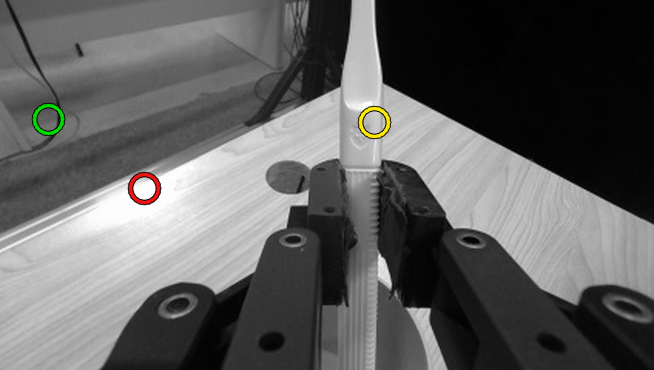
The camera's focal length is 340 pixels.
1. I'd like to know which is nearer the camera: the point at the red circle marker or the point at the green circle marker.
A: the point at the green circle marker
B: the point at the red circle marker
B
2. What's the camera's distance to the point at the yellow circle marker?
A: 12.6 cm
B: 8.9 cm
B
